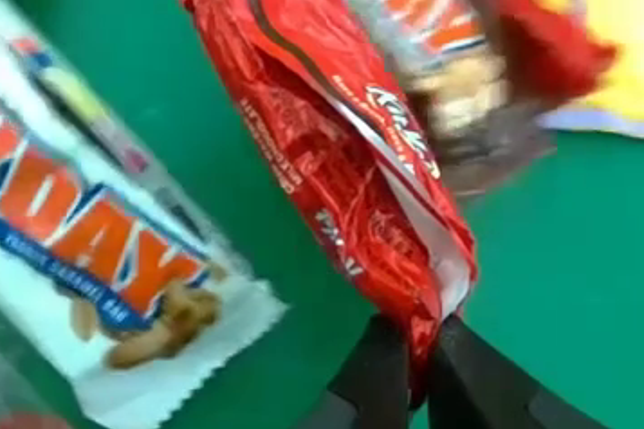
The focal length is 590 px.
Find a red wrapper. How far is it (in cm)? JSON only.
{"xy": [316, 96], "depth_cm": 9.3}
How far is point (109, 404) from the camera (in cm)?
10.5
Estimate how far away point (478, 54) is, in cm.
11.8
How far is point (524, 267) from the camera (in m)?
0.142
